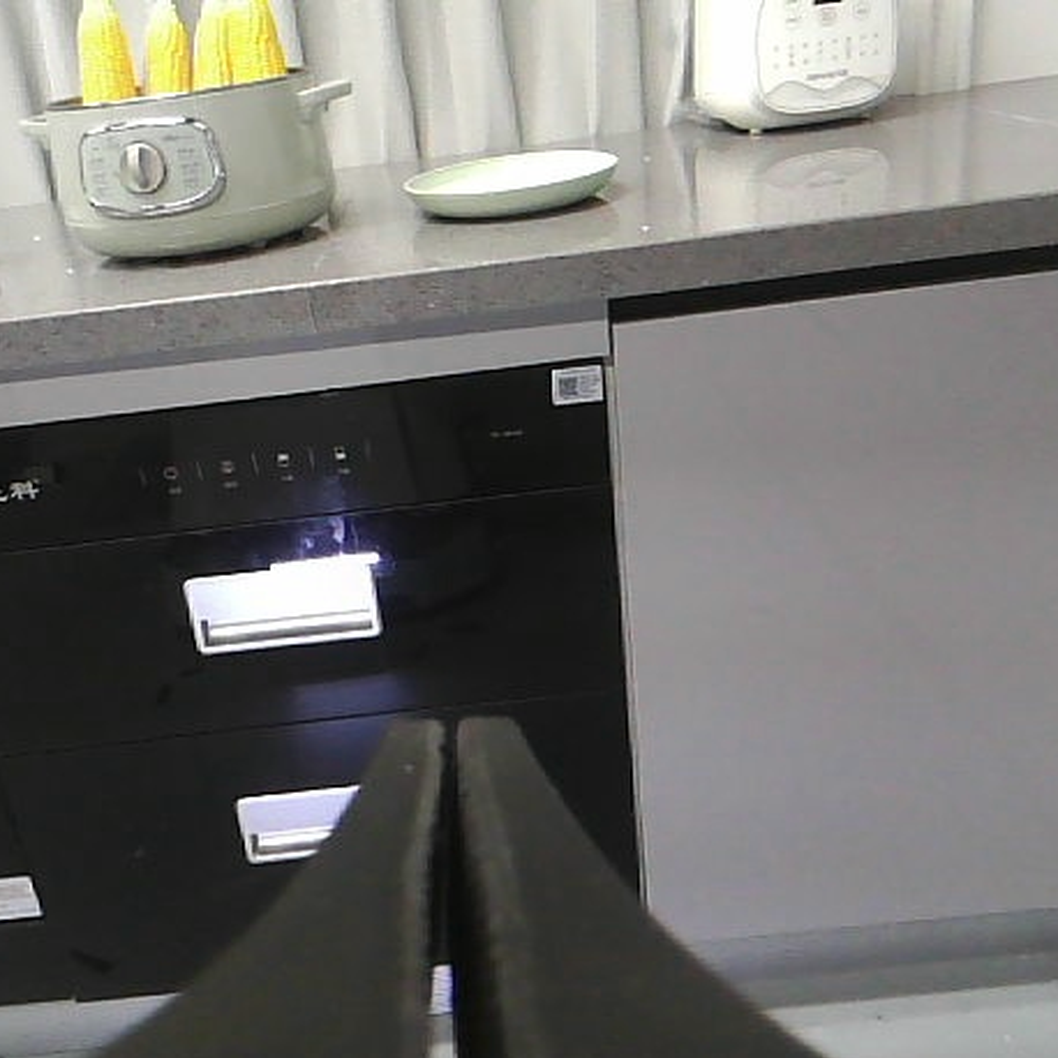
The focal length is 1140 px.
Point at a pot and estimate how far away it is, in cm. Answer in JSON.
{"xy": [213, 167], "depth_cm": 94.3}
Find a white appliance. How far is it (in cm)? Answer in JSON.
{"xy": [779, 63], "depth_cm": 120.5}
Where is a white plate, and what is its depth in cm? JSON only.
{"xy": [557, 190], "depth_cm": 98.2}
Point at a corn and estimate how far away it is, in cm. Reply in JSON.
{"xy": [107, 68], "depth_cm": 104.0}
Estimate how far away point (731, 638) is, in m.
1.02
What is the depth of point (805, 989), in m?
1.22
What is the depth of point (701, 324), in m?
0.89
